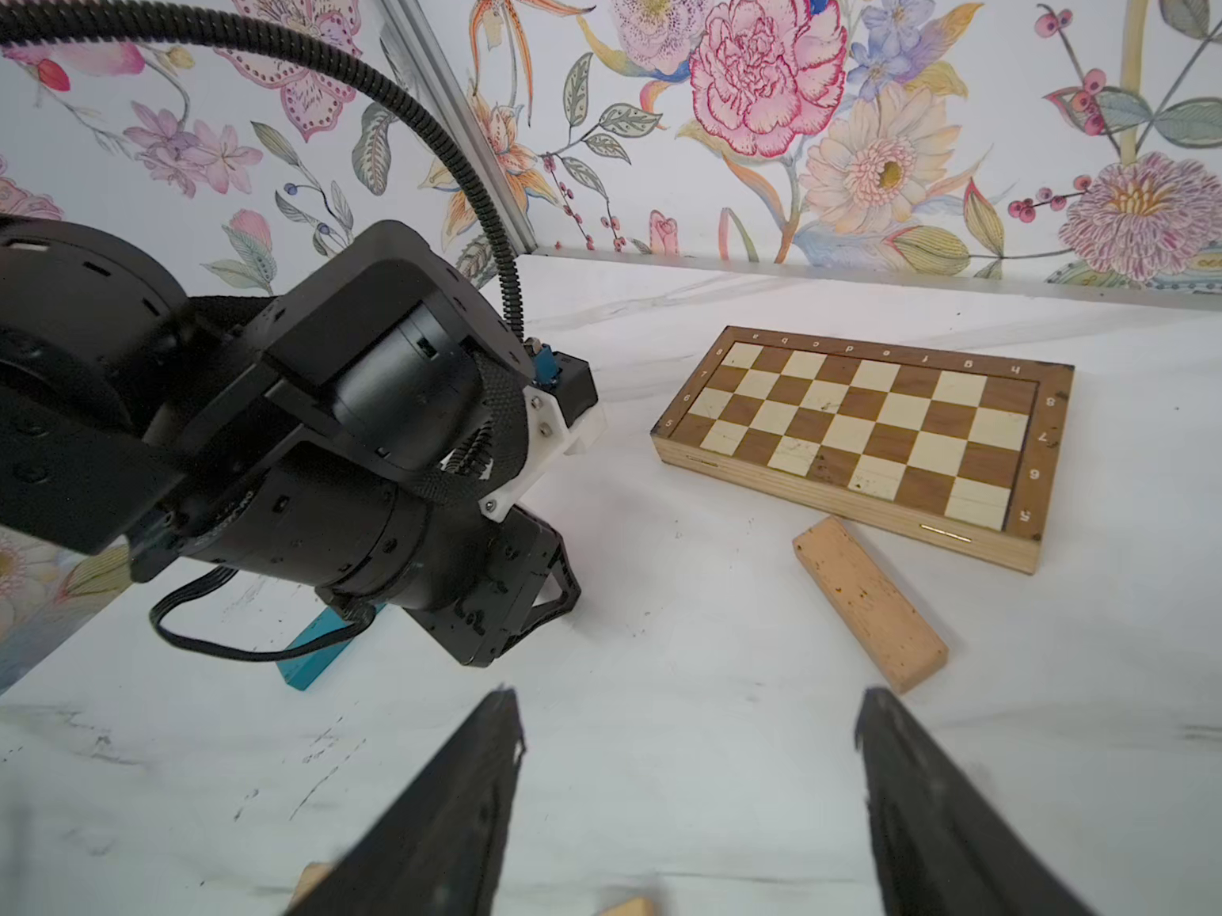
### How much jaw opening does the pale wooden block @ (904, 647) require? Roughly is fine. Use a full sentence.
Side to side, the width of the pale wooden block @ (904, 647) is about 0.03 m.

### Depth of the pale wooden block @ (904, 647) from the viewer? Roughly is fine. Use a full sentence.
From where the picture was taken, the pale wooden block @ (904, 647) is about 0.25 m away.

